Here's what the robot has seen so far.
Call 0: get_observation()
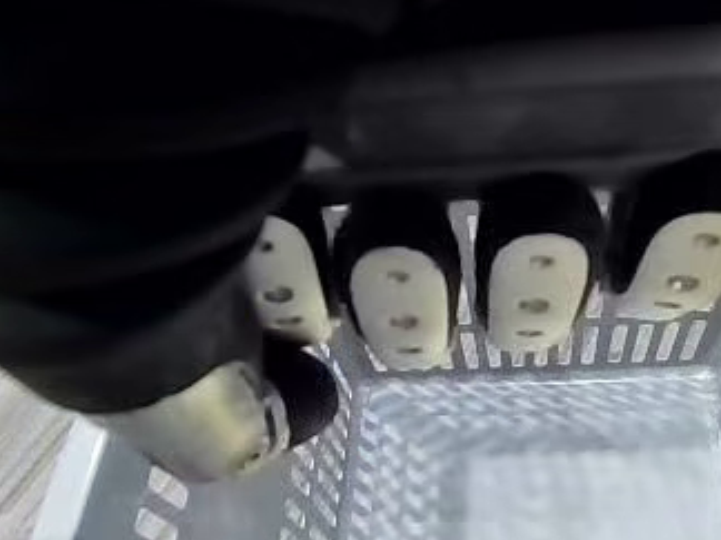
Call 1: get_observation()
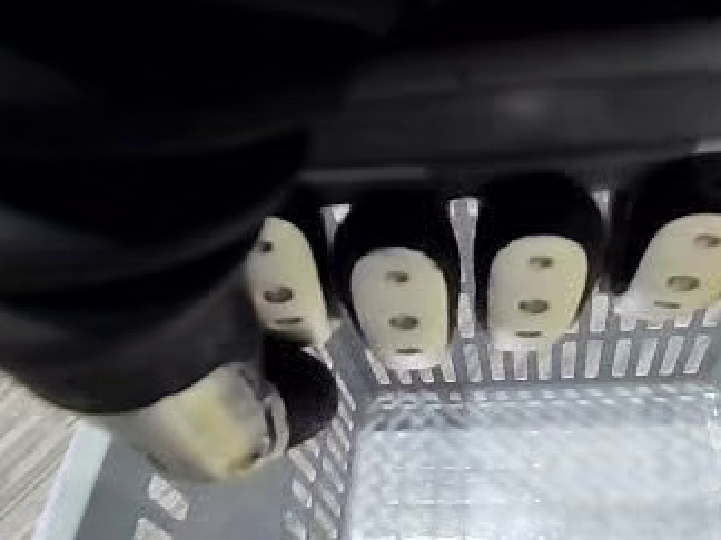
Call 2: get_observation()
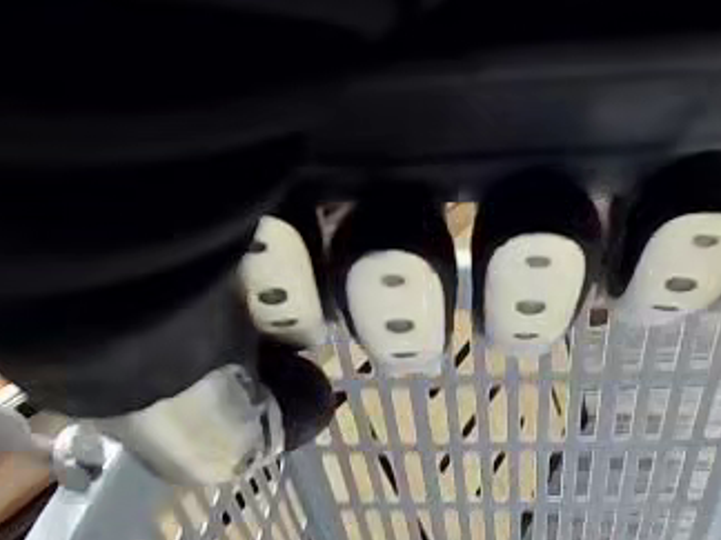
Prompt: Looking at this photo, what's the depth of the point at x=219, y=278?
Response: around 2.7 inches

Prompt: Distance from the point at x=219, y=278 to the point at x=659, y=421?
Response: around 10.4 inches

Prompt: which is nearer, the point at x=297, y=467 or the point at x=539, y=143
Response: the point at x=539, y=143

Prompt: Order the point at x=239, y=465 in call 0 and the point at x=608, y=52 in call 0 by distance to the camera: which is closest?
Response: the point at x=608, y=52 in call 0

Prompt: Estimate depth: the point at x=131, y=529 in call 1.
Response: around 7.9 inches

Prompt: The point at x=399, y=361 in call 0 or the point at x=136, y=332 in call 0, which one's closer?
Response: the point at x=136, y=332 in call 0

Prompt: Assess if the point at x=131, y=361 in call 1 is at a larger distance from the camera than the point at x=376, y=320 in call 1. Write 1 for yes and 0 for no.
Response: 0

